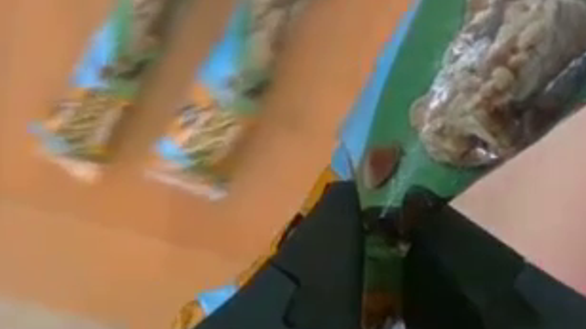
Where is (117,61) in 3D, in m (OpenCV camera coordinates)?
(-0.078, -0.046, 0.276)

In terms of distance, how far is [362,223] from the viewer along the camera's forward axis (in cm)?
9.0

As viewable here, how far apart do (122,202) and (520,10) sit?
0.271 metres

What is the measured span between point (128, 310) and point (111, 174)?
0.245 feet

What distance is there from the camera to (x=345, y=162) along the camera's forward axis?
101mm

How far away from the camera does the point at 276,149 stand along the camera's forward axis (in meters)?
0.301

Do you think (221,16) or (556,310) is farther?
(221,16)

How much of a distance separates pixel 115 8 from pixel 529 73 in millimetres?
229

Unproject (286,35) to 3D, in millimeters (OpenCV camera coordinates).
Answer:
(-3, -58, 274)

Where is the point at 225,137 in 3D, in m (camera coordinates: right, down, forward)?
(-0.030, -0.013, 0.282)

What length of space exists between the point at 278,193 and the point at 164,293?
8.3 cm

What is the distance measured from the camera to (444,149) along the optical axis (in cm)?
8.5

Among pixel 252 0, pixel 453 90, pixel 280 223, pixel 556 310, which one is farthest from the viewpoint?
pixel 280 223

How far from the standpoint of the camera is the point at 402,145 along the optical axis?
89mm

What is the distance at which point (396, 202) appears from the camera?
0.292 feet

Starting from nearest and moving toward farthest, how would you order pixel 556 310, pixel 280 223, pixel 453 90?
pixel 556 310 < pixel 453 90 < pixel 280 223

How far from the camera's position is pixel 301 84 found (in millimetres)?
291

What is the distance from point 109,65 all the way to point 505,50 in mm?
227

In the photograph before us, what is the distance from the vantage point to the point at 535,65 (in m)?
0.078

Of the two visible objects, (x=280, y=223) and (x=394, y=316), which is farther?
(x=280, y=223)

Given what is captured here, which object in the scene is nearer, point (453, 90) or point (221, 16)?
point (453, 90)

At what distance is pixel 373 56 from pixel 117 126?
0.415ft

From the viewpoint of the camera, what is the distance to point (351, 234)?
0.269 ft
